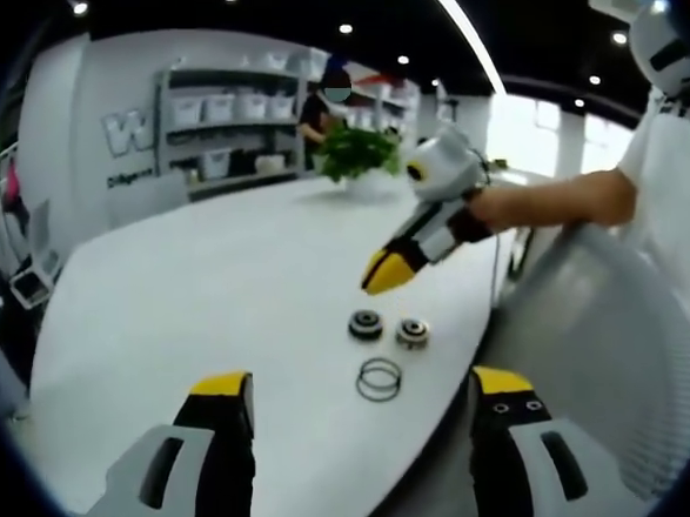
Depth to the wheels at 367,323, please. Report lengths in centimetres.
29
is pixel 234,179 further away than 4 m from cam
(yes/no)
no
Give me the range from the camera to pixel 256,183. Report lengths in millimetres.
2645
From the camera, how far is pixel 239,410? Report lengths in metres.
0.07
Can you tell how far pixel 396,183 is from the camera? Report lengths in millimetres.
1345
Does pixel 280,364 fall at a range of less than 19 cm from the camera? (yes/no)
no
